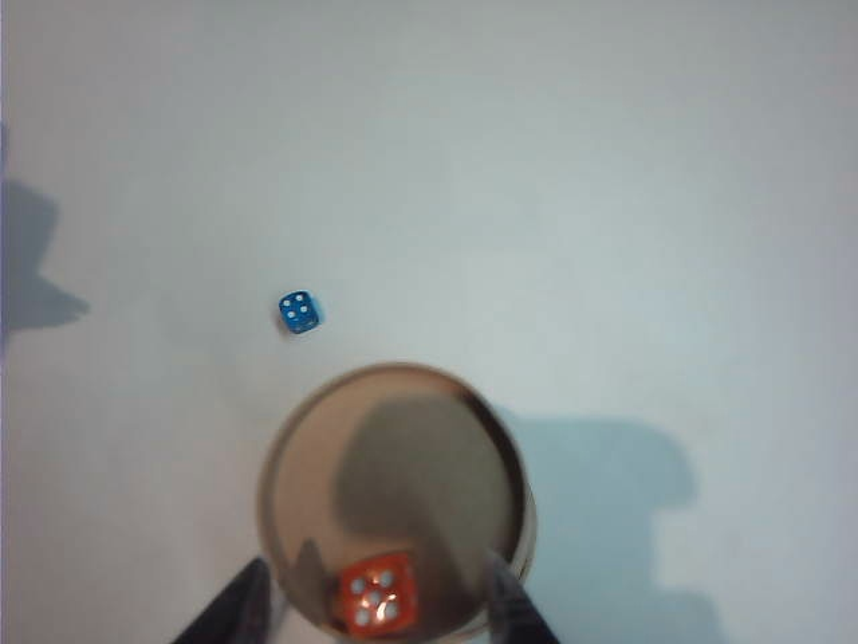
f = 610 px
the blue die at (x=299, y=314) left/right of gripper ... left
horizontal and vertical fingertip correction for the orange dice at (x=377, y=586) ... left by 0 inches, down by 1 inch
viewer distance to the blue die at (x=299, y=314) ... 9 inches
